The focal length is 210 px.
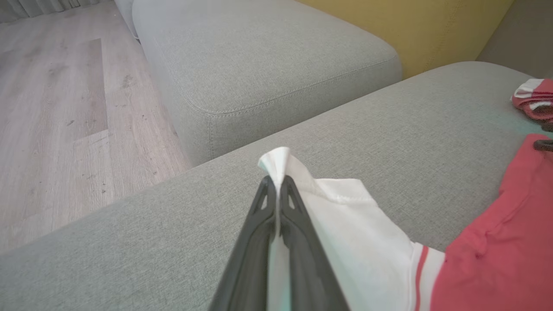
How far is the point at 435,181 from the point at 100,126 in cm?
111.6

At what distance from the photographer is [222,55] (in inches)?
17.38

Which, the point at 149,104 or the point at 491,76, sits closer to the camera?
the point at 491,76

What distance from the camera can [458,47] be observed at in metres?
0.53

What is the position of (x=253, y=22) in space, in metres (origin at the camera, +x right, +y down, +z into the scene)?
(-0.060, -0.374, 0.545)

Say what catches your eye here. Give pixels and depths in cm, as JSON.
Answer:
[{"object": "yellow panel", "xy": [431, 30], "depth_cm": 50.0}]

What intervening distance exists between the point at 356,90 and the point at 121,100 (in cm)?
104.0

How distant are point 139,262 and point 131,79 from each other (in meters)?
1.24

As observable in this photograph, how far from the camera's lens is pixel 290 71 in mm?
419

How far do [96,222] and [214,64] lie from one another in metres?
0.35

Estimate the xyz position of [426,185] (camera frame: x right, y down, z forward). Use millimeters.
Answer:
(147, 20, 204)

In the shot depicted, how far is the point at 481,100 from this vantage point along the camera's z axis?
307 millimetres

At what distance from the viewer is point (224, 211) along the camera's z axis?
0.650ft

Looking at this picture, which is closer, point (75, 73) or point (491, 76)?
point (491, 76)

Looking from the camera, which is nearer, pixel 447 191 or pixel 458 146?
pixel 447 191

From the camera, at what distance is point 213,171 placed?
24.4 cm

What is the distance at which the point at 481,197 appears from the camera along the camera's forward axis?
0.19 meters

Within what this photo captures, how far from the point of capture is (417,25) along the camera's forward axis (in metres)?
0.52
